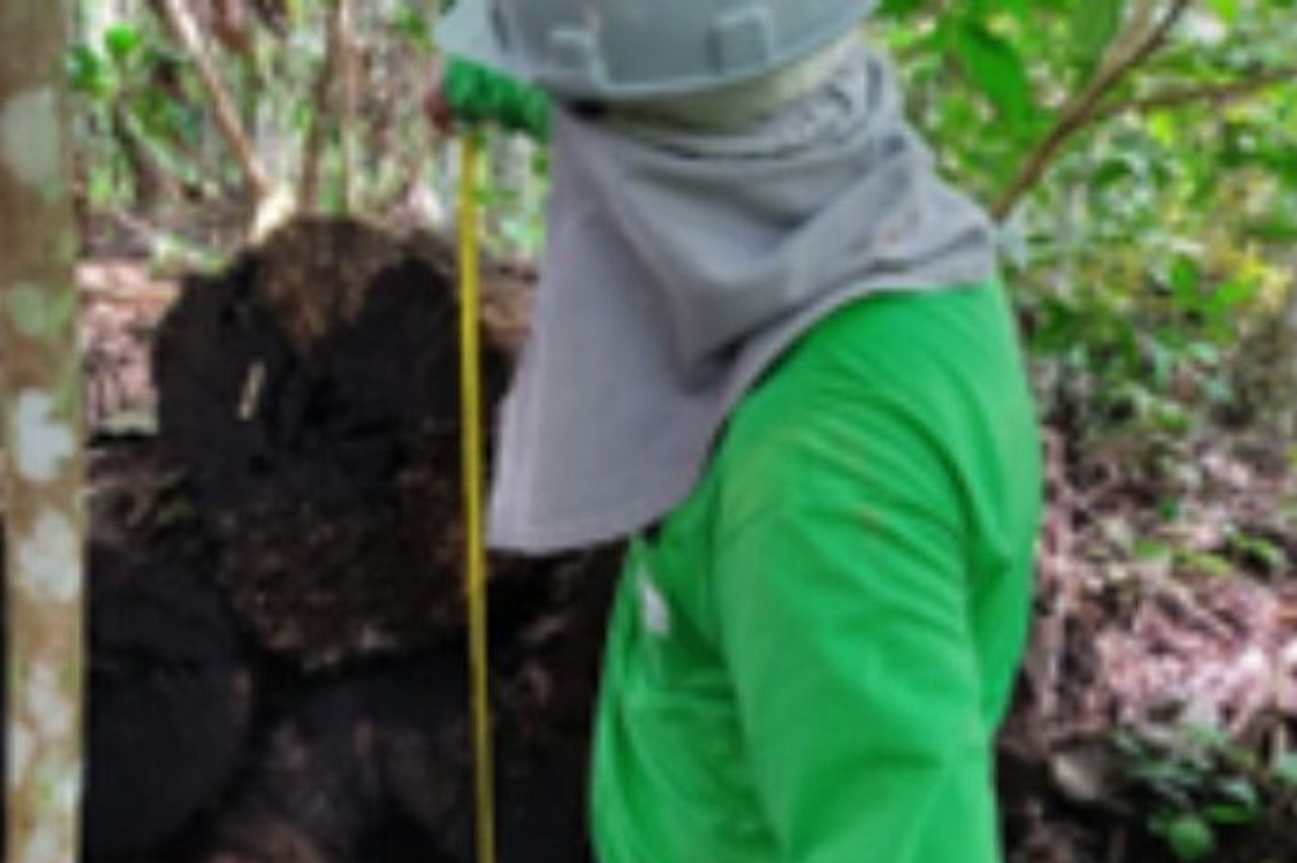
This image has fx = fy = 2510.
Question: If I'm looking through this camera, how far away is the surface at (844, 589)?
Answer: 1.82 m.

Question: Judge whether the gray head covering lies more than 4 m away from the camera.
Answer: No.

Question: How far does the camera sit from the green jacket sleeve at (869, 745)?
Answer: 1.82 m.

